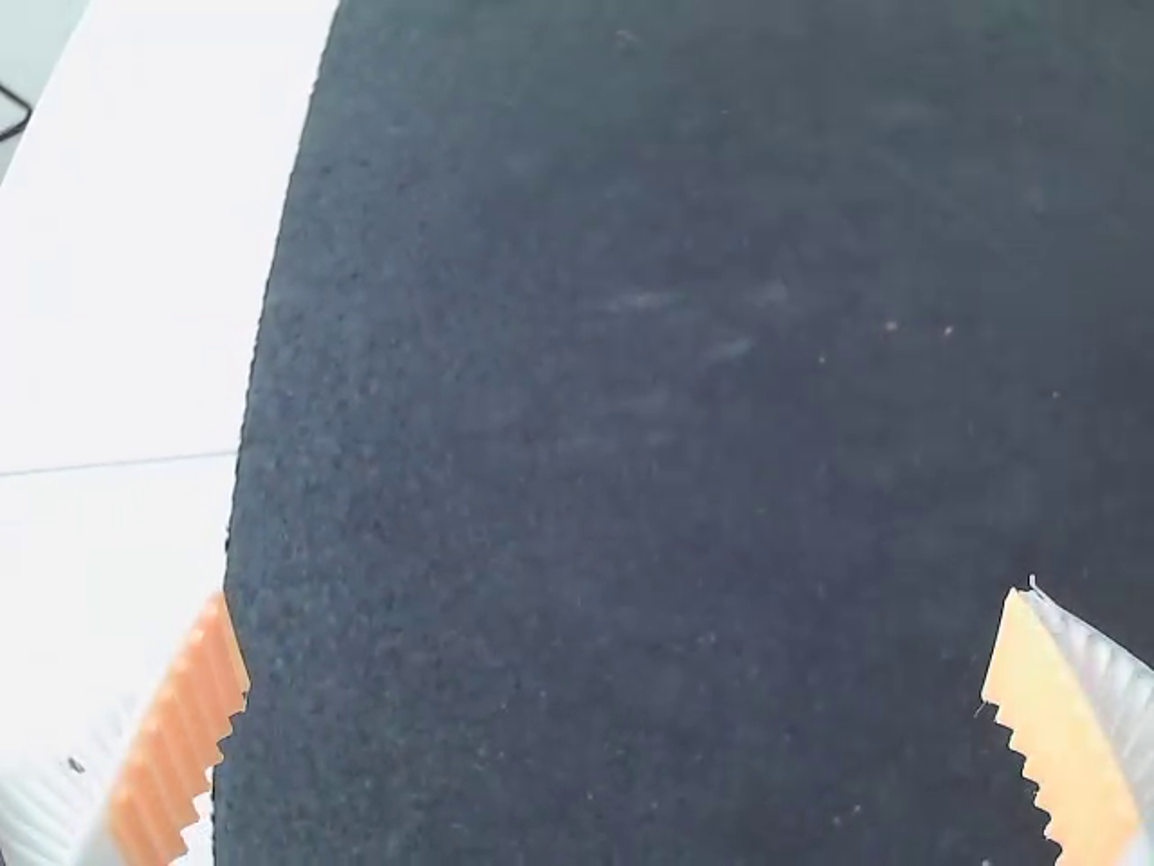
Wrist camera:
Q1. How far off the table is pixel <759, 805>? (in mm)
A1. 0 mm.

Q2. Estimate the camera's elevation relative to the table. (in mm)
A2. 356 mm.

